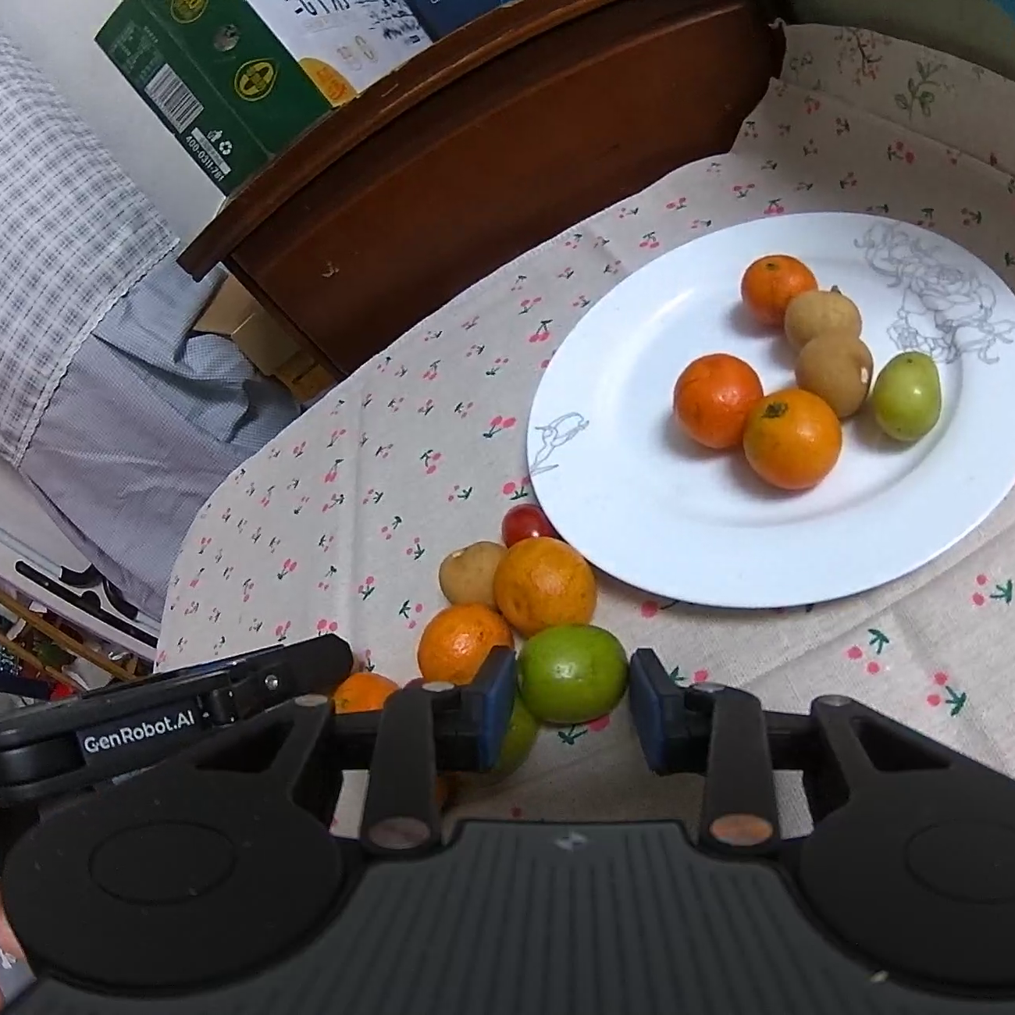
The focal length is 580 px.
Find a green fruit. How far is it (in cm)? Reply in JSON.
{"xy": [571, 671], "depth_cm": 13.9}
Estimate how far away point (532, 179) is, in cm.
35.3
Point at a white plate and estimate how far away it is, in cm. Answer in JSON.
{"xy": [639, 500], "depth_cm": 20.1}
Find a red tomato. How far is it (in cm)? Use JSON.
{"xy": [528, 522], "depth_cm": 20.9}
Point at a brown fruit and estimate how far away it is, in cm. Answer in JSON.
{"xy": [469, 573], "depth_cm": 20.2}
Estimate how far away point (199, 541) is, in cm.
39.8
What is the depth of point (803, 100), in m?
0.262
